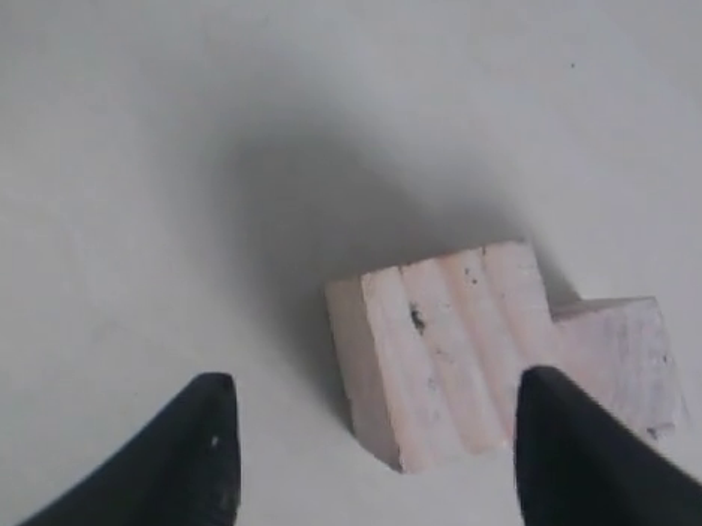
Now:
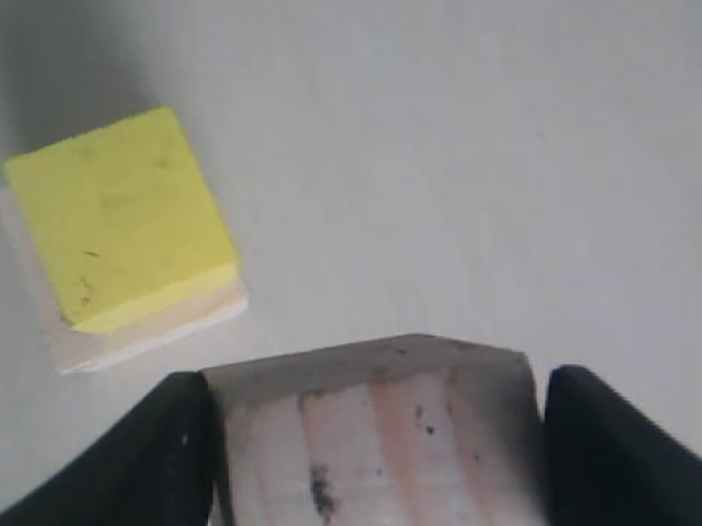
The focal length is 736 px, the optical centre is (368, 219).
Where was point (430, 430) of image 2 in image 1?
moved
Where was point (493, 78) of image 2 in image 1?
out of view
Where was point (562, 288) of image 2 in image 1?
out of view
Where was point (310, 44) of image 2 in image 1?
out of view
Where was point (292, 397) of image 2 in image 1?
moved
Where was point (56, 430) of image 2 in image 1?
out of view
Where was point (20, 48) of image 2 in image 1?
out of view
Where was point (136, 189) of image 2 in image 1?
out of view
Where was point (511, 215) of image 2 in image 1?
out of view
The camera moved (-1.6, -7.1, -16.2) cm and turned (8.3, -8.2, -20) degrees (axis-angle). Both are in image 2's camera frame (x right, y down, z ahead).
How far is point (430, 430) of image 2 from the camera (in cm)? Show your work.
Match in image 1: it moved, so can't triangulate
Depth by eye ≈ 10.4 cm
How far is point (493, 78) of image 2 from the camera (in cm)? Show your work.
Match in image 1: out of view, so can't triangulate
Depth by eye ≈ 44.6 cm
